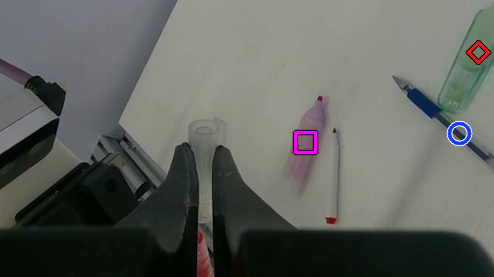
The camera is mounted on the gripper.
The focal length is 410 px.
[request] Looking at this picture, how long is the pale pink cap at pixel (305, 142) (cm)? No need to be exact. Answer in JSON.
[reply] {"value_cm": 9}
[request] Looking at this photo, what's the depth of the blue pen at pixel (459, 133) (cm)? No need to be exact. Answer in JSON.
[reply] {"value_cm": 30}
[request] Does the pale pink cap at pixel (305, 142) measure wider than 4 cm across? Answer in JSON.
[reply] {"value": false}
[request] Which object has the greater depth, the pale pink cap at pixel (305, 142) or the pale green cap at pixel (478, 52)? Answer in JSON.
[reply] {"value": "pale pink cap"}
